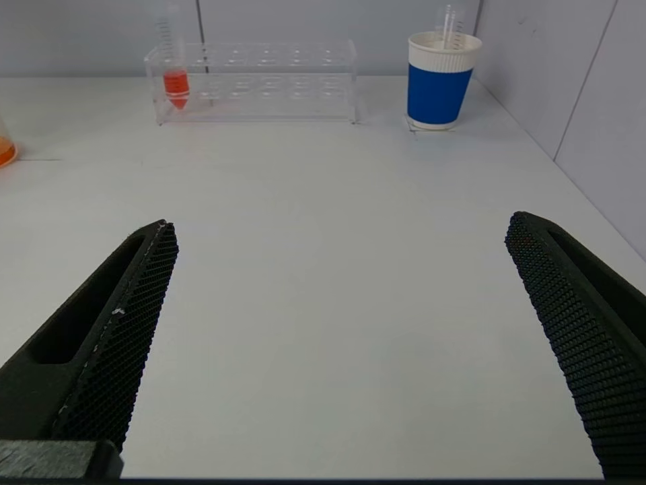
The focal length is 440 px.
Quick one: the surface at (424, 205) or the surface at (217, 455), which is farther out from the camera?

The surface at (424, 205)

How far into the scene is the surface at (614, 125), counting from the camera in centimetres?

36.8 cm

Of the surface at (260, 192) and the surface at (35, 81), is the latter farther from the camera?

Yes

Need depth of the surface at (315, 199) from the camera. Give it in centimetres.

39.4 cm

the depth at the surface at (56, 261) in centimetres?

32.1 cm

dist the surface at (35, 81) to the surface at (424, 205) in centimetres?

61.3 cm

